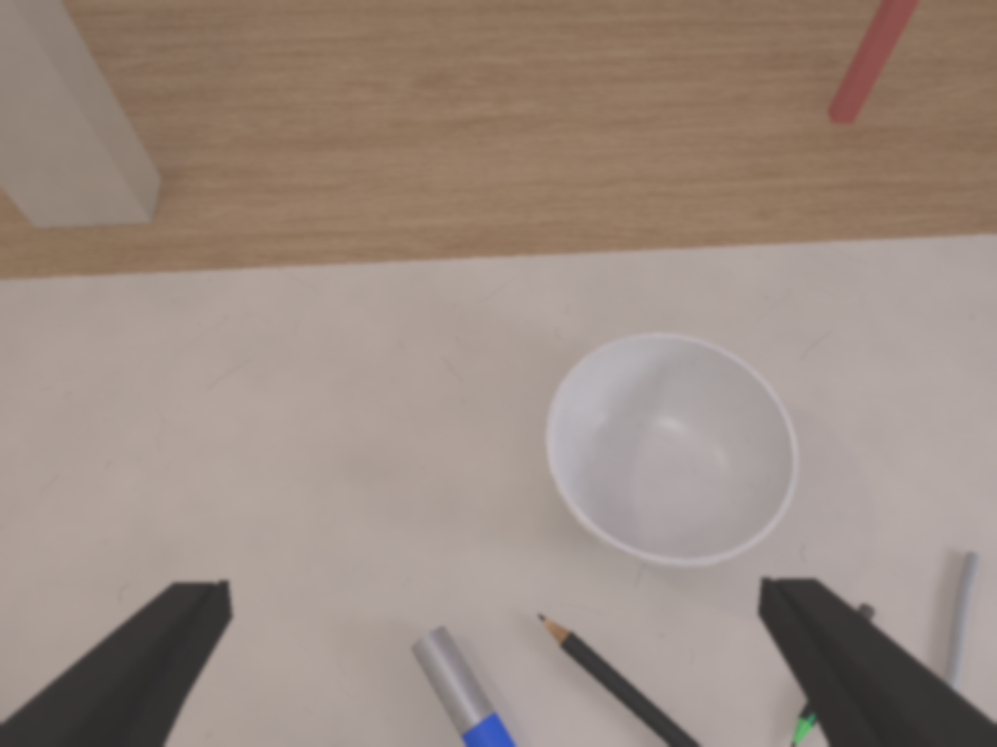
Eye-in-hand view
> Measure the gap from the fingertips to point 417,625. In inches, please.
About 12.5 in.
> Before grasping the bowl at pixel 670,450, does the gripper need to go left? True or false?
False.
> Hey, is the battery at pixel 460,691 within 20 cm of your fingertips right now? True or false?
False.
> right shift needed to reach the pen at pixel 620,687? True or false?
True.
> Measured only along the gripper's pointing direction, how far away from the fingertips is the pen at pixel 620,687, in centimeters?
About 22.5 cm.
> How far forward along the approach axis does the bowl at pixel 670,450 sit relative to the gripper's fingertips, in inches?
About 12.7 in.
